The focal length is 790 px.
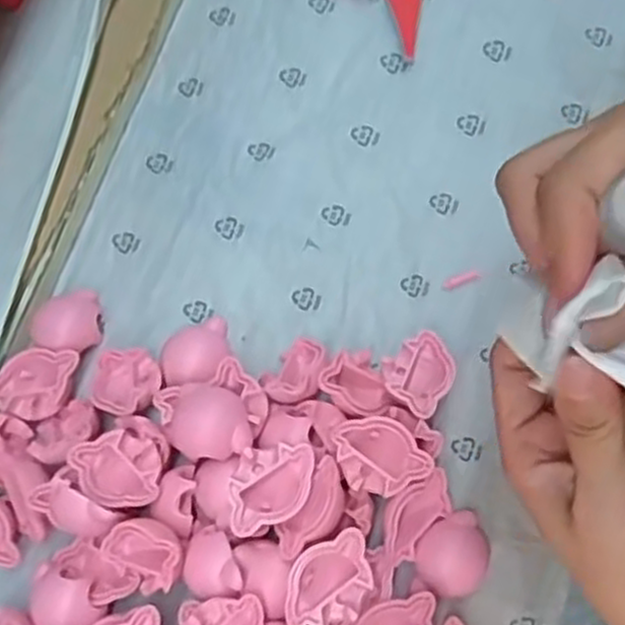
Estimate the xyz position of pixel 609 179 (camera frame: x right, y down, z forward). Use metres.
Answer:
(0.080, -0.036, 0.206)

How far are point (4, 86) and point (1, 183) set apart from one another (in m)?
0.05

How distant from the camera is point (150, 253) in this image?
35.4 cm

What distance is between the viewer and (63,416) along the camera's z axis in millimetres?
335

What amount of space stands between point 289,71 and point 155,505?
19.9 cm

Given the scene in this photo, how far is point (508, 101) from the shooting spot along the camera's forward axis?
0.35m

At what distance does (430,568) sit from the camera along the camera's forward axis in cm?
28.3

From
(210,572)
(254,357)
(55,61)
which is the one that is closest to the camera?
(210,572)

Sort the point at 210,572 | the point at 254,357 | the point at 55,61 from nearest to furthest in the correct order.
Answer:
the point at 210,572, the point at 254,357, the point at 55,61

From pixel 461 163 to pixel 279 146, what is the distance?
0.262ft

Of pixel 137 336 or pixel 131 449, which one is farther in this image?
pixel 137 336

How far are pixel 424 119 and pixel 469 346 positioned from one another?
10.5 centimetres

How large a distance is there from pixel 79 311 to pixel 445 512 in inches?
6.74

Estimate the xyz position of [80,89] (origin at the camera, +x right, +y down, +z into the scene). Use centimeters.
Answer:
(-9.7, -9.4, 36.6)

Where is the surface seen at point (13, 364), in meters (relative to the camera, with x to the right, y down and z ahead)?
(-0.118, 0.022, 0.337)

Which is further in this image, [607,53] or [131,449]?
[607,53]

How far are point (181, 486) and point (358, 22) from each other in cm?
21.9

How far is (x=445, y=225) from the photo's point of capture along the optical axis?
0.34 m

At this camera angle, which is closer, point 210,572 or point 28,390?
point 210,572

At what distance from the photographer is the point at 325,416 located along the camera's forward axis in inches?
11.87

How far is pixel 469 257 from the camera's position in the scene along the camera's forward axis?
328mm

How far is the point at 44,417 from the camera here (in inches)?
13.00

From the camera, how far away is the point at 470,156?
341 mm
